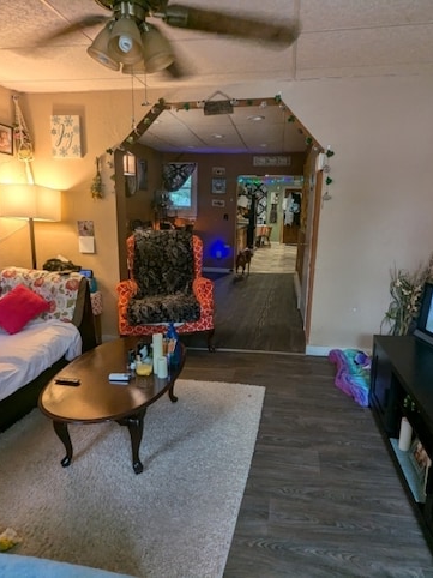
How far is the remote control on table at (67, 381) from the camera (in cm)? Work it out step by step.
Endpoints: (53, 380), (80, 382)
Actual span: about 14.6 cm
Apparent span = sqrt((80 - 53)^2 + (382 - 380)^2) = 27 px
Focal length: about 350 px
Depth = focal length * actual span / apparent span = 350 * 14.6 / 27 = 189.3 cm
